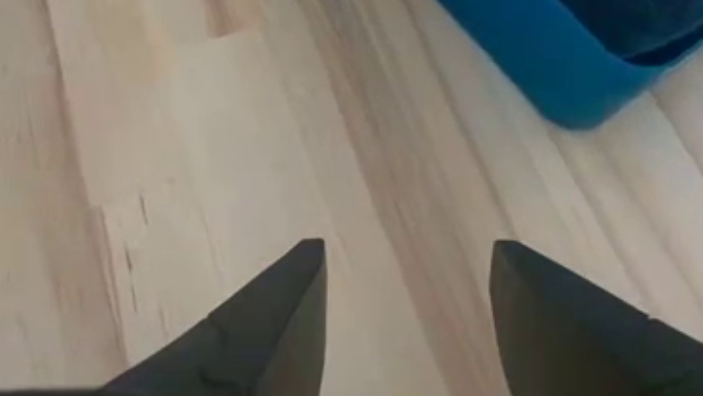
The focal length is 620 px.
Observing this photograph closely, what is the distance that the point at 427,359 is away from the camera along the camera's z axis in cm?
24.1

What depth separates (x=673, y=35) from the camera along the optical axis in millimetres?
268

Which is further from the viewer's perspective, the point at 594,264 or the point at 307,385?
the point at 594,264

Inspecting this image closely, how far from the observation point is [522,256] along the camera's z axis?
0.320 ft

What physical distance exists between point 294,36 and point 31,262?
0.492ft

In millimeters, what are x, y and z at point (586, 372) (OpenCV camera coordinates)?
(28, 20, 73)

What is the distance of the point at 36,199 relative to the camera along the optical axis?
0.256 m

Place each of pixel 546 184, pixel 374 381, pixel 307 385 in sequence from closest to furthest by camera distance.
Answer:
1. pixel 307 385
2. pixel 374 381
3. pixel 546 184

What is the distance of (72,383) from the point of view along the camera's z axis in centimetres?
23.2

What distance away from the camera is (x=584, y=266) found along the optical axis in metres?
0.257

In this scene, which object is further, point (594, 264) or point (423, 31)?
point (423, 31)

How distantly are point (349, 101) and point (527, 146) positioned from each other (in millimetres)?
83

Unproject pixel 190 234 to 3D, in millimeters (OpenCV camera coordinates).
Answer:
(-66, 15, 254)

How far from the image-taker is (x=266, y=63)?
0.931 ft

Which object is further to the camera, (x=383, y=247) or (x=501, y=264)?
(x=383, y=247)

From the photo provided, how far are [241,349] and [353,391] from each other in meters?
0.179

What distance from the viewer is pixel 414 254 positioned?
0.255 metres

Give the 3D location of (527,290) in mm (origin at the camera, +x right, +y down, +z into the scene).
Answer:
(25, 13, 88)

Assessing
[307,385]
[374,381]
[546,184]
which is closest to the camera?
[307,385]

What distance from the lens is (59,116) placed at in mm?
270

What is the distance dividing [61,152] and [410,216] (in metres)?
0.152

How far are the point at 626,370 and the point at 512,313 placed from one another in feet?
0.102
